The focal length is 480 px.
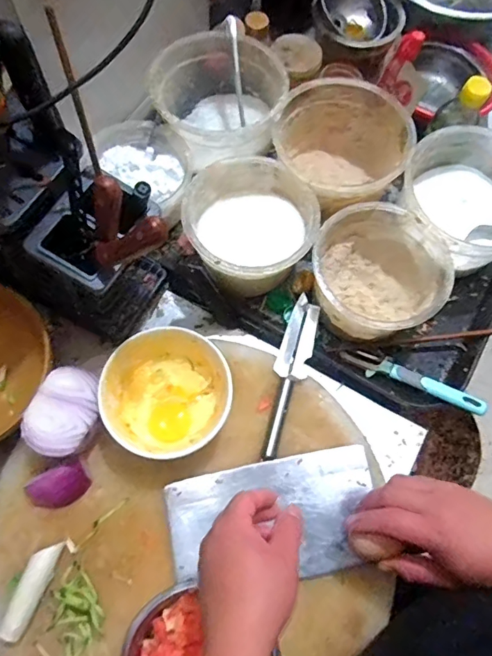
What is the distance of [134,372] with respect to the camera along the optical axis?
21.64 inches

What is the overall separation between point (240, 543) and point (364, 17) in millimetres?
758

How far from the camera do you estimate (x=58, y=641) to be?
469mm

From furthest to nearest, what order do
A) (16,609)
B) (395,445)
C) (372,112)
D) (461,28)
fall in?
(461,28), (372,112), (395,445), (16,609)

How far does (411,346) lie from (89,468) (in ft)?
1.351

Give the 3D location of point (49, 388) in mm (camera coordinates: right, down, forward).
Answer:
(-207, 63, 503)

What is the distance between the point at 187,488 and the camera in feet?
1.702

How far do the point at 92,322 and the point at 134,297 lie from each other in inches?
2.38

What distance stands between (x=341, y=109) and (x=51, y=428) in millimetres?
534

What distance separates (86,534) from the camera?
501 mm

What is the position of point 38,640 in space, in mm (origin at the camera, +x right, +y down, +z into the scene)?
(-202, 304, 464)

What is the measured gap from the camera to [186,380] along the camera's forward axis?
0.550 m

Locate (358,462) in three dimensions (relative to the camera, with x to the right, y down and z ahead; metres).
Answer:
(0.123, 0.147, 0.523)

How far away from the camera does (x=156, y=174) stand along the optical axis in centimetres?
61.0

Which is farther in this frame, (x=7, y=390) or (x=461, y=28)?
(x=461, y=28)

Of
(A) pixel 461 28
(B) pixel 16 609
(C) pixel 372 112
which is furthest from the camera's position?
(A) pixel 461 28

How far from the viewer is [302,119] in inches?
25.97

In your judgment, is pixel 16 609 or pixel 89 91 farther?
pixel 89 91

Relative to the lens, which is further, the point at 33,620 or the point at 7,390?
the point at 7,390

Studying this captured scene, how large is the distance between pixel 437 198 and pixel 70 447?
58.2 centimetres

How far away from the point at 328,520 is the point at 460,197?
1.546ft

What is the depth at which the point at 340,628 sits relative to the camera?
1.567 feet

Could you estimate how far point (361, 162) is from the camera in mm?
693
